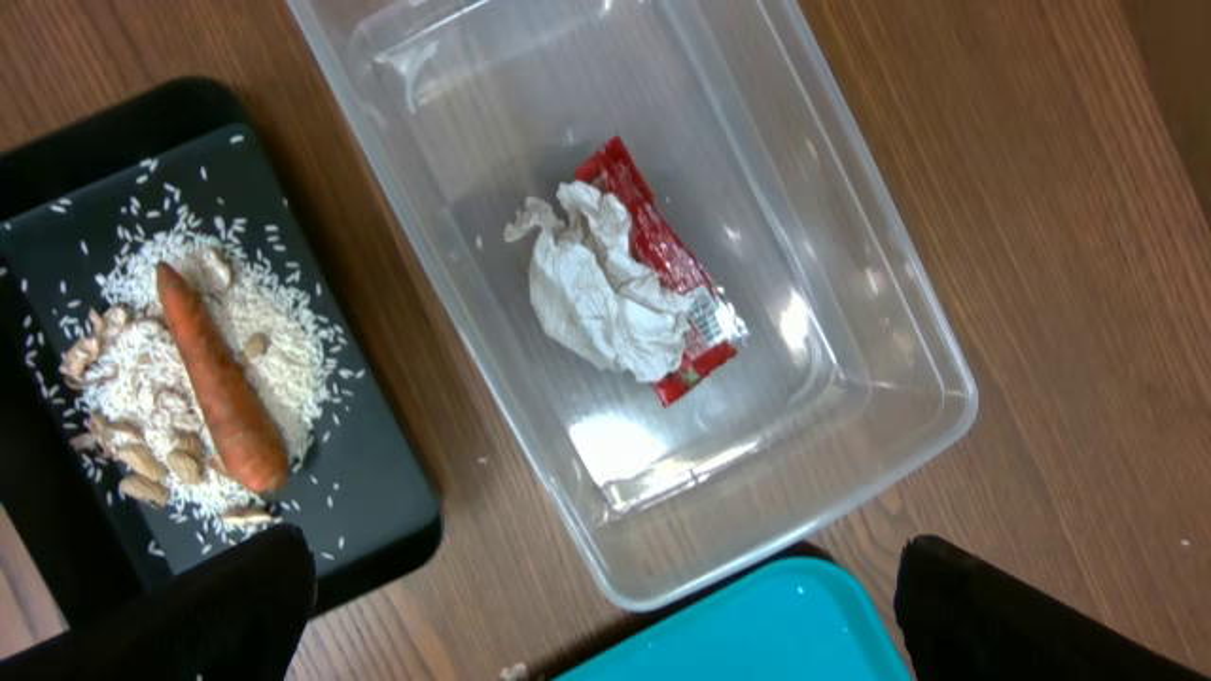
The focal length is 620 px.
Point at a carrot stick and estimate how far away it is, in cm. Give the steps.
Position in the image: (216, 396)
Opposite edges: (183, 276), (268, 492)
Size in the image = sqrt((268 - 183)^2 + (492 - 276)^2) = 232 px
Real size ≈ 12.2 cm
Depth = focal length * real size / size in the image = 620 * 12.2 / 232 = 32.6 cm
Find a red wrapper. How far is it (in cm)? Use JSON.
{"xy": [655, 235], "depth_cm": 29.5}
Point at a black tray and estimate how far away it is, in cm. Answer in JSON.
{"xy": [360, 471], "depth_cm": 34.6}
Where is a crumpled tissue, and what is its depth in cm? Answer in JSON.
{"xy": [596, 284], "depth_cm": 29.1}
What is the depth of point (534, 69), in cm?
34.7
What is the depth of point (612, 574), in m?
0.26
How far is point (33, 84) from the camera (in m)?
0.33
